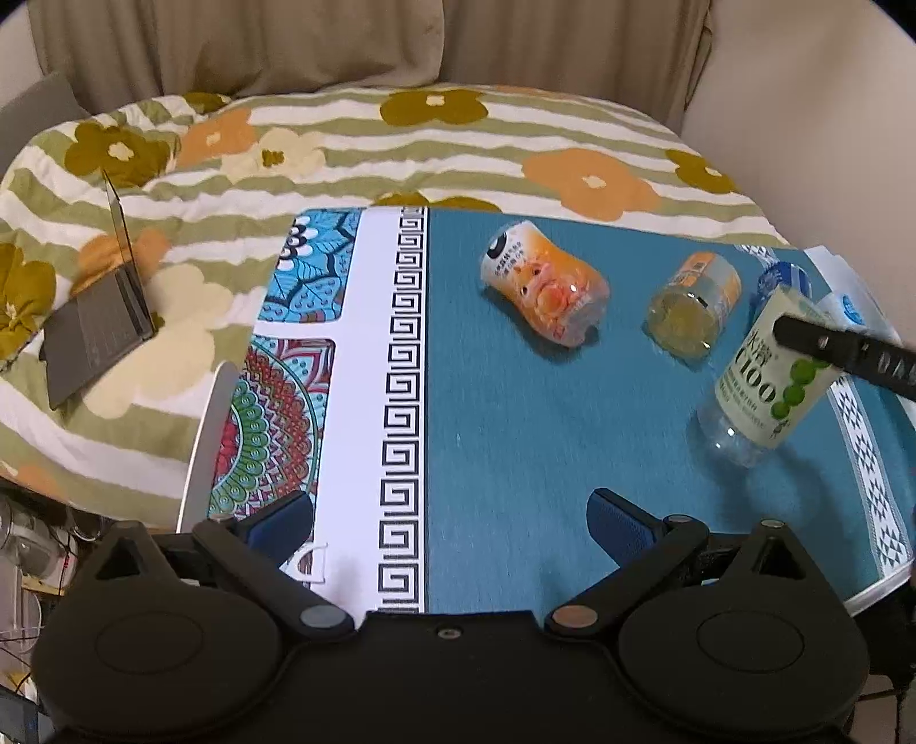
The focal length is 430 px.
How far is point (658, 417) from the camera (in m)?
0.280
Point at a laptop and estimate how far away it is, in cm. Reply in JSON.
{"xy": [98, 321], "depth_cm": 52.0}
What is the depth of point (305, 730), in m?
0.037
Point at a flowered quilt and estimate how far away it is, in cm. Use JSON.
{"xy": [344, 149], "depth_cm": 80.7}
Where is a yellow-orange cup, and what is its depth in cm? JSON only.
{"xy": [696, 298], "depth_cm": 26.2}
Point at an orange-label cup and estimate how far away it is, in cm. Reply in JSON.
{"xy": [544, 292], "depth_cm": 26.7}
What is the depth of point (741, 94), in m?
0.819
